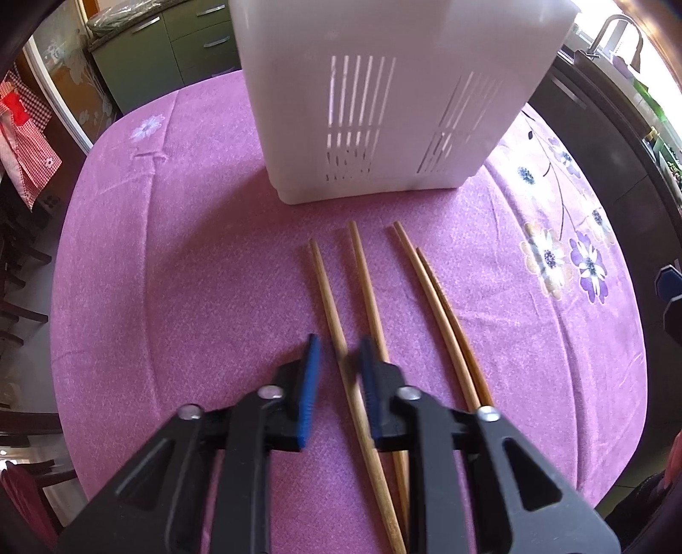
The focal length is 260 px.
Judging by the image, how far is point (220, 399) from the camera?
11.6 centimetres

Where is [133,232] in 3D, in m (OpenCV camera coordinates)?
(-0.145, -0.033, 0.143)

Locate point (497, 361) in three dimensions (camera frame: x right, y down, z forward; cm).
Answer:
(9.4, 4.9, 12.9)

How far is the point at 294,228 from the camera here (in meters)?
0.149

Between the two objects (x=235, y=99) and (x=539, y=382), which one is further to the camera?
(x=235, y=99)

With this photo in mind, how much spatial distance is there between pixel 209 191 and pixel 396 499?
0.722 ft

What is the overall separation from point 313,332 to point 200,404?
7.4 centimetres

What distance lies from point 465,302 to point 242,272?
5.06 inches

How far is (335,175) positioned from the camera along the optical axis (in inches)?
5.25

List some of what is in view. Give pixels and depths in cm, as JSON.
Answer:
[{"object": "table", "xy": [170, 256], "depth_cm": 13.9}, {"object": "upright white holder", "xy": [384, 98], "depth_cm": 8.6}]

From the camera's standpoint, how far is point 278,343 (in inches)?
5.02

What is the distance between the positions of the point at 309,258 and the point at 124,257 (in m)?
0.133

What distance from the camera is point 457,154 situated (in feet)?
0.418

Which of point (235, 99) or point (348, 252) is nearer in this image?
point (348, 252)

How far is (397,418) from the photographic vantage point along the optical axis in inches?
2.81

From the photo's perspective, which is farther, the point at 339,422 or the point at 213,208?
the point at 213,208

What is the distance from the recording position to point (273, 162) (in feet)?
0.375

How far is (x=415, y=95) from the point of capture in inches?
3.34
